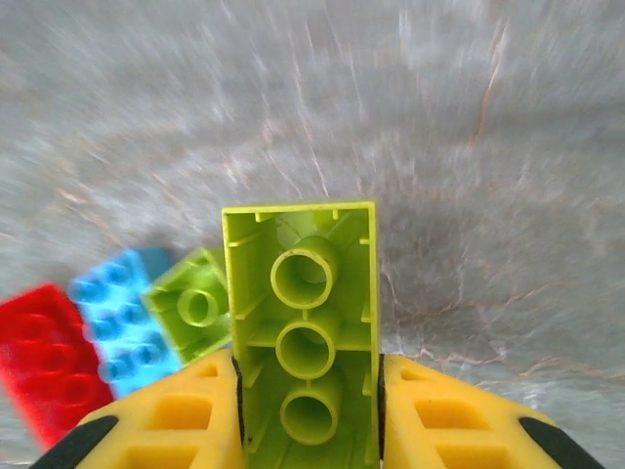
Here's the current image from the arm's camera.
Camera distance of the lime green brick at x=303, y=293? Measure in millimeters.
It's roughly 85 mm from the lens.
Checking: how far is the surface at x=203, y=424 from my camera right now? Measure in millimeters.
Approximately 70 mm.
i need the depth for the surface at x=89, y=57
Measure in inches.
7.0 in, roughly.
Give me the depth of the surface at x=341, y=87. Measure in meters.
Roughly 0.147 m from the viewpoint.
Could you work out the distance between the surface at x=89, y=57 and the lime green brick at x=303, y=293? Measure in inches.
It's about 6.6 in.
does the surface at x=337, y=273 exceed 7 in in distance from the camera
no
